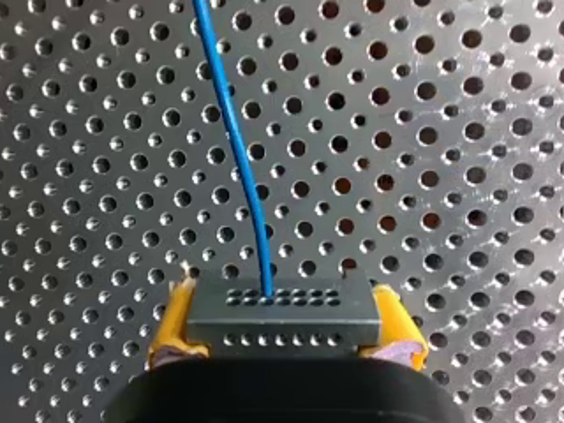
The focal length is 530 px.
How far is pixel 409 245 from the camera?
0.848 ft

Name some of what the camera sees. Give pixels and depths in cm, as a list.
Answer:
- connector [284, 305]: 10.7 cm

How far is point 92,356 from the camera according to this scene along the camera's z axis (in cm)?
29.0

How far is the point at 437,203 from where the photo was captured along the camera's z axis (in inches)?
9.86

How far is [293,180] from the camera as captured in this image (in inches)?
10.14

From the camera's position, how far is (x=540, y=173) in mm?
242

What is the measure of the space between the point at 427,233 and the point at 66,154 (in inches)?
7.28

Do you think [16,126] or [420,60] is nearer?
[420,60]

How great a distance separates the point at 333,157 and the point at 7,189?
17.2cm

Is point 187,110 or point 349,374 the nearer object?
point 349,374

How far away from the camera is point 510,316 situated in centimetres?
25.6

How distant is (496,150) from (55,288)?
234 millimetres

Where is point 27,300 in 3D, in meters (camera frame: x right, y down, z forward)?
(-0.140, 0.049, 0.290)

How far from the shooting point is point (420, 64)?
0.241m

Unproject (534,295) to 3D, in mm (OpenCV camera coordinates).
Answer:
(119, 40, 252)

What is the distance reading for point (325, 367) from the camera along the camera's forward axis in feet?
0.272

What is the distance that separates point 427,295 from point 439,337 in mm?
24

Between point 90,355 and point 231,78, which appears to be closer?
point 231,78
